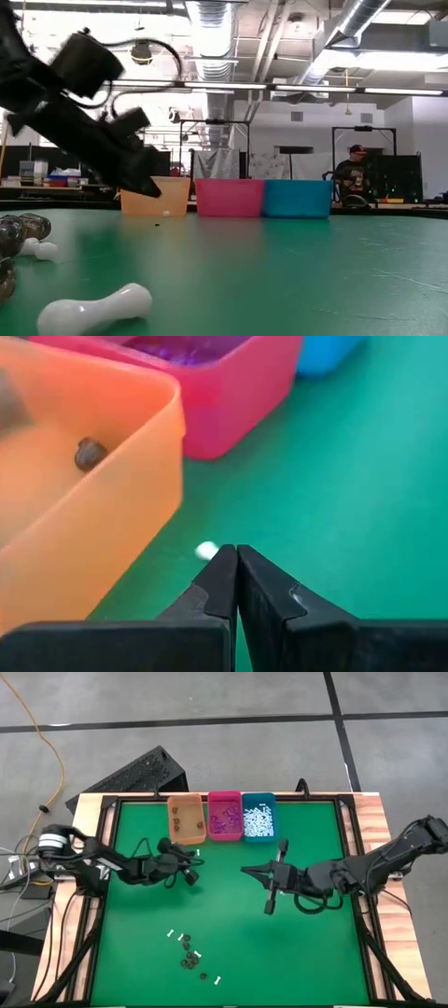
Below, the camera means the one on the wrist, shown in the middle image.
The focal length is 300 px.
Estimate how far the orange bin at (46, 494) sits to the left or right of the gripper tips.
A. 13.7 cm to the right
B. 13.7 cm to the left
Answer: B
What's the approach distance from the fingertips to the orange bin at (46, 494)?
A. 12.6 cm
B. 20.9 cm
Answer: A
